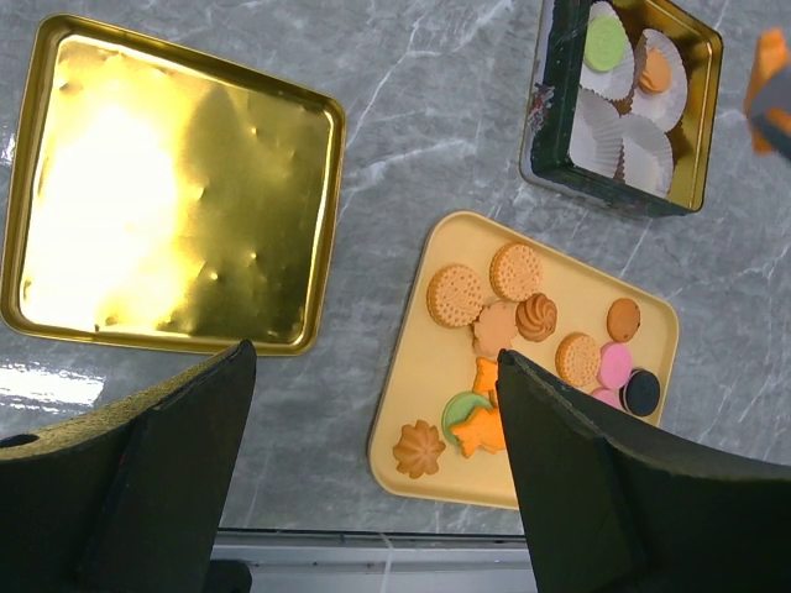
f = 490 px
forward TCP travel left to the orange cookie @ (x=454, y=295) = 156 mm
end effector tip to the green cookie @ (x=465, y=402) distance = 250 mm
the orange cookie @ (x=454, y=295) lateral offset from jaws = right: 50 mm
